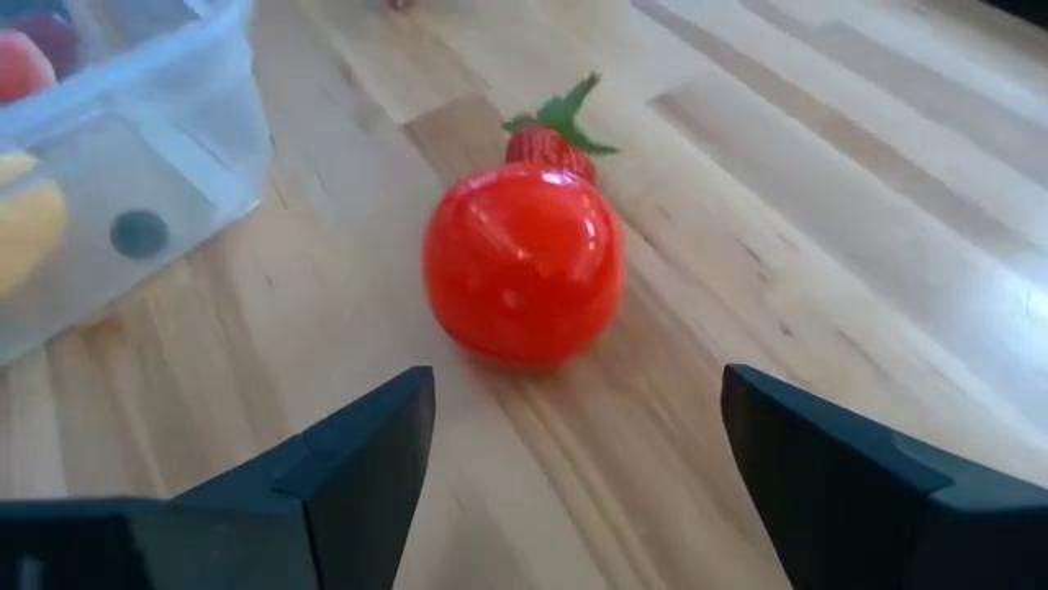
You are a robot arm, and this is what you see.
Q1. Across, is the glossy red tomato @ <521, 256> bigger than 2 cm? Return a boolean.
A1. true

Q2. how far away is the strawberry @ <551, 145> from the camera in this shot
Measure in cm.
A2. Depth: 16 cm.

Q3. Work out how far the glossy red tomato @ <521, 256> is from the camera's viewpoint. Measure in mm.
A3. Close to 124 mm.

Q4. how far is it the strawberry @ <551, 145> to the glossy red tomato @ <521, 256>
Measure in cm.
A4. About 5 cm apart.

